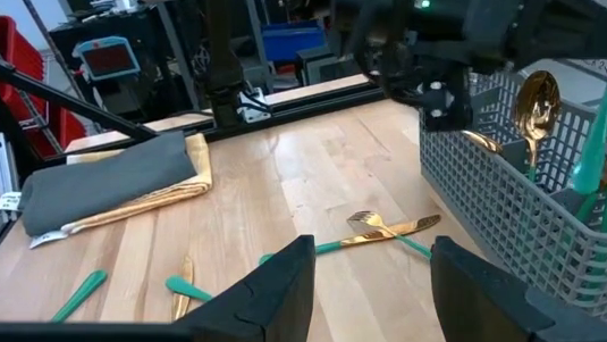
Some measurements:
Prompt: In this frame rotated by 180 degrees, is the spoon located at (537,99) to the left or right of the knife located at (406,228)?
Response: left

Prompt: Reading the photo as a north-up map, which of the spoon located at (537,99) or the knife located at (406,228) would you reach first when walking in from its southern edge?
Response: the knife

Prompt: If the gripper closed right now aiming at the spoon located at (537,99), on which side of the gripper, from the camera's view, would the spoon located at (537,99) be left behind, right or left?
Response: right

